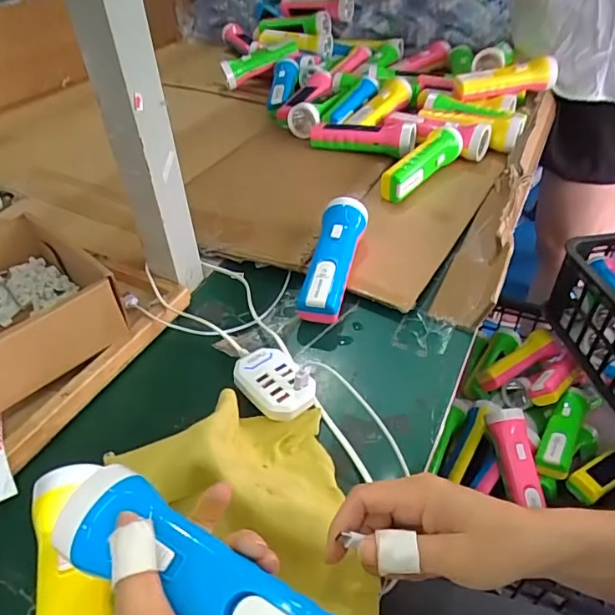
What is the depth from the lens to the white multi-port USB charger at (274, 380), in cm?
44.1
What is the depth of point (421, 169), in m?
0.687
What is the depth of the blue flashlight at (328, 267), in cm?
54.5
